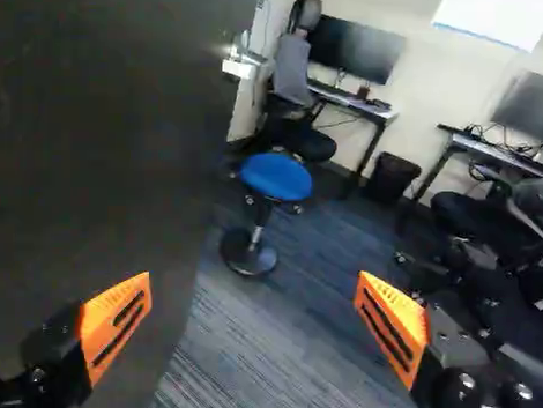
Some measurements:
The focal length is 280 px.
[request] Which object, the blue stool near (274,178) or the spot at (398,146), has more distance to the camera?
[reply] spot at (398,146)
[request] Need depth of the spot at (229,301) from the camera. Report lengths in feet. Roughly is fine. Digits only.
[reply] 4
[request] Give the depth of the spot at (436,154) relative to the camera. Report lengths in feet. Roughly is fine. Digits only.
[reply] 8
